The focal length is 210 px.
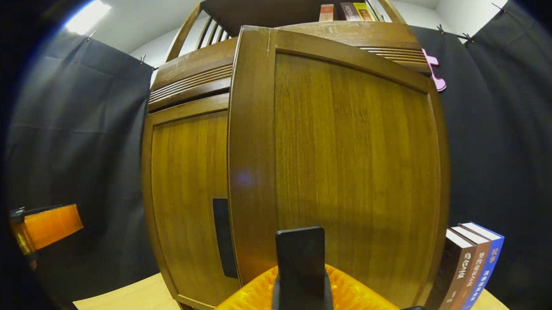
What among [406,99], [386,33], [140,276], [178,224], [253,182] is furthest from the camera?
[140,276]

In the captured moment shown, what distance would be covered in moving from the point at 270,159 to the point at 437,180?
23.7cm

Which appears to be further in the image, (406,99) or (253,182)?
(406,99)

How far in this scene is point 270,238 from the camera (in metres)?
0.15

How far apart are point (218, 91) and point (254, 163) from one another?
265 mm

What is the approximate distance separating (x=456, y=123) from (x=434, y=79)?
24.8 cm

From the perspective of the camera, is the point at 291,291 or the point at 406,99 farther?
the point at 406,99

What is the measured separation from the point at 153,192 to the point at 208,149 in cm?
18.0

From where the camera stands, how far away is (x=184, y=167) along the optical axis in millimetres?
356

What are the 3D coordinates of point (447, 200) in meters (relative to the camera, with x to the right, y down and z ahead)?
(0.249, 0.069, 0.209)

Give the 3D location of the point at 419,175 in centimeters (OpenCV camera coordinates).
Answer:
(17.7, 2.5, 20.3)

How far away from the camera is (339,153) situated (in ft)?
0.57

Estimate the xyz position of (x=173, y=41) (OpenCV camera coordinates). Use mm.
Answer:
(-316, -396, 458)

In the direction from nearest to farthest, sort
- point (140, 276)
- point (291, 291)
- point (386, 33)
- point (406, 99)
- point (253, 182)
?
point (291, 291), point (253, 182), point (406, 99), point (386, 33), point (140, 276)

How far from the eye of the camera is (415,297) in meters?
0.19

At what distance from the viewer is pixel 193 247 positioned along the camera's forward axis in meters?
0.34

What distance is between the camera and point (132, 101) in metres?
0.97

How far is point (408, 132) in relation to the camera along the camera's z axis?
20.4 centimetres

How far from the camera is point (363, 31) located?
283 millimetres

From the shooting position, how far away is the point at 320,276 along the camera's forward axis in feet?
0.33

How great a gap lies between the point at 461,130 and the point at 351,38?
69.9 cm

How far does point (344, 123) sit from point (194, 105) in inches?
11.77
